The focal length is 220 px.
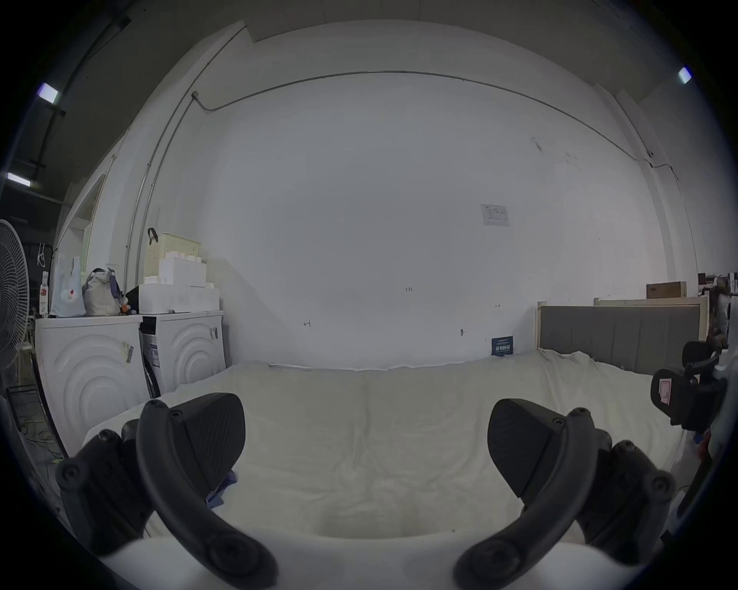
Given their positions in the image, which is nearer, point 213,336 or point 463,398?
point 463,398

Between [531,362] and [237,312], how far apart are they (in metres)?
1.884

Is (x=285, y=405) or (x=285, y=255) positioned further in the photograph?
(x=285, y=255)

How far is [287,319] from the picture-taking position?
4.418 feet

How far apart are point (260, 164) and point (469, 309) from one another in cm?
190.0

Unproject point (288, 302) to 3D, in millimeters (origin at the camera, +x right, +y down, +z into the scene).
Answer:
(-528, 41, 1352)

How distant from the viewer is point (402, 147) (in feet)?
4.483

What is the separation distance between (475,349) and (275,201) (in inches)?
67.81

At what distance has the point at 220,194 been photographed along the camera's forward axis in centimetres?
141.0

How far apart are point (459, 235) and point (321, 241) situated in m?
0.907

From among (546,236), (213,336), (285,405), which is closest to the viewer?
(285,405)

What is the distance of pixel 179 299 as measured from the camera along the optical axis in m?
0.895

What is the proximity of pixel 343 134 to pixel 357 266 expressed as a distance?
108.3cm

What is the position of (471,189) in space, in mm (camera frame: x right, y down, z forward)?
(733, -768, 1338)

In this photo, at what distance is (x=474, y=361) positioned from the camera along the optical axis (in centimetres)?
115.4

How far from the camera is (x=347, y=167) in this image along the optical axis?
4.508ft

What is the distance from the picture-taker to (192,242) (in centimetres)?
117.5

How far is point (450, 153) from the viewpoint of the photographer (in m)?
1.352

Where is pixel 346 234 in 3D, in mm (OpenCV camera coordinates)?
(-144, -396, 1356)

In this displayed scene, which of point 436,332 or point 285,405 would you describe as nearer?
point 285,405

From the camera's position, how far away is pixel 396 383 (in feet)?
3.081

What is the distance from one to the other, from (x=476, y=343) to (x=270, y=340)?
1365mm

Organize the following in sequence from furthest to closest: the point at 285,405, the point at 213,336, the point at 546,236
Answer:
the point at 546,236 > the point at 213,336 > the point at 285,405
